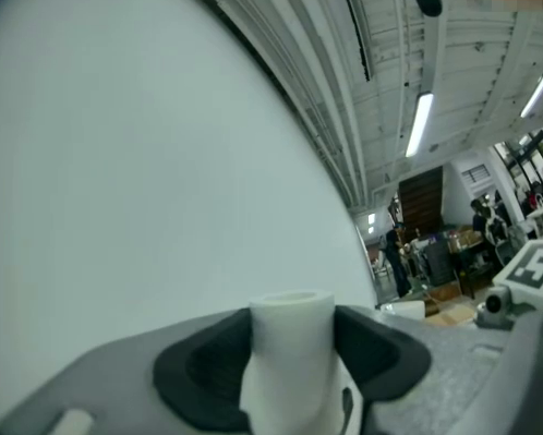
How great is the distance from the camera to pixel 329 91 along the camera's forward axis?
1038 mm

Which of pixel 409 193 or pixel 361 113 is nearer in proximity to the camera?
pixel 361 113

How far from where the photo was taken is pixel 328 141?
5.349 ft

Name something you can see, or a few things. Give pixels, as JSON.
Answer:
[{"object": "roll", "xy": [290, 381]}]

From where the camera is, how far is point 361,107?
150.3 centimetres

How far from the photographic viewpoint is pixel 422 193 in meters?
2.776

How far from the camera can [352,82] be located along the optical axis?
1052mm

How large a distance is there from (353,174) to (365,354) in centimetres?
241.6

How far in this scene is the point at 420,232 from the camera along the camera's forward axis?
3.155m

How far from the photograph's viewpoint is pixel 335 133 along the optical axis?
5.063ft

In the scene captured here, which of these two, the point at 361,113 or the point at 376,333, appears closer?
the point at 376,333

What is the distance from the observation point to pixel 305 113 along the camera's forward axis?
45.83 inches

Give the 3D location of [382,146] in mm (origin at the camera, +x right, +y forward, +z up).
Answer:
(1614, 2047, 1085)

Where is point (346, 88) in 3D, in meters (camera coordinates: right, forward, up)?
(0.551, 1.023, 1.007)

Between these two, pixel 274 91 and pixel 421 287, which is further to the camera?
pixel 421 287

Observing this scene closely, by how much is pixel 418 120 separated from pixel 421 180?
6.910ft

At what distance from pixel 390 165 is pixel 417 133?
1.027 m

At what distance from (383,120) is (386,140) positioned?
395mm
